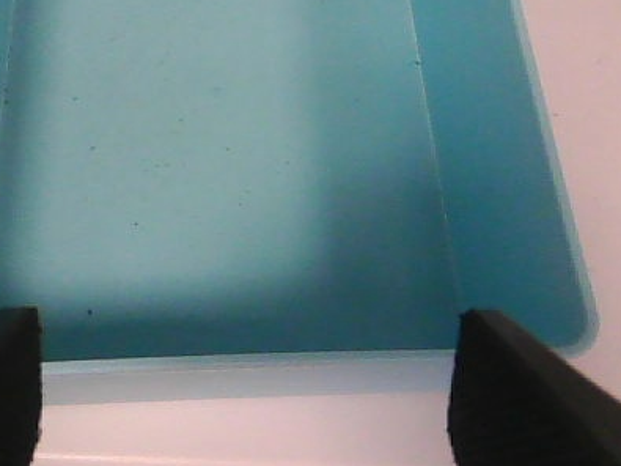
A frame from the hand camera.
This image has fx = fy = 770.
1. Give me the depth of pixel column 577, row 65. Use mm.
The camera is 430 mm from pixel column 577, row 65.
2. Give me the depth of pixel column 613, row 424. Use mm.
The camera is 87 mm from pixel column 613, row 424.
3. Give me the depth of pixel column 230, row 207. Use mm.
The camera is 364 mm from pixel column 230, row 207.
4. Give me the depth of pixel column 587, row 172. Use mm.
The camera is 405 mm from pixel column 587, row 172.
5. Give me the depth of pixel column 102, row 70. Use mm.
The camera is 386 mm from pixel column 102, row 70.
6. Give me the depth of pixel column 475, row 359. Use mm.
The camera is 111 mm from pixel column 475, row 359.
